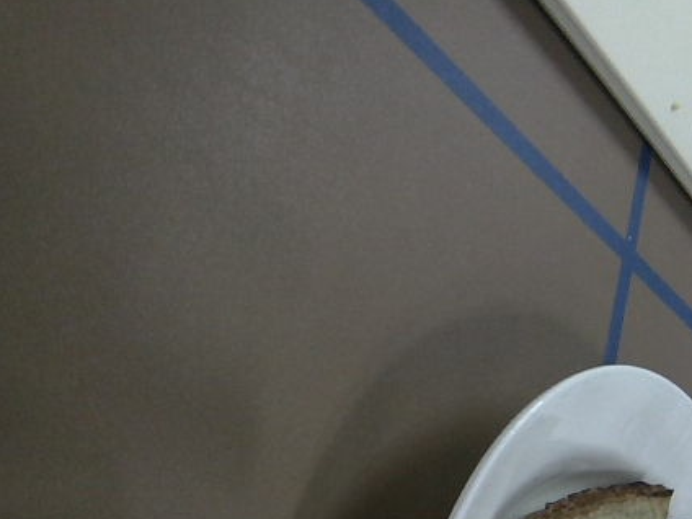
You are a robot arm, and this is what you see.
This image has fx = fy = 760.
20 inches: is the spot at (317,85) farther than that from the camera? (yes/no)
no
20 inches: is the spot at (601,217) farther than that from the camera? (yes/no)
no
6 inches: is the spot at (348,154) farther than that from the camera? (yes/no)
yes
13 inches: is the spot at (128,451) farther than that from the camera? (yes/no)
no
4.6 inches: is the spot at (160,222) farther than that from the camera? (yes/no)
yes
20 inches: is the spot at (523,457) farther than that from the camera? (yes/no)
no
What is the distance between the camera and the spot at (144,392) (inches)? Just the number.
6.9
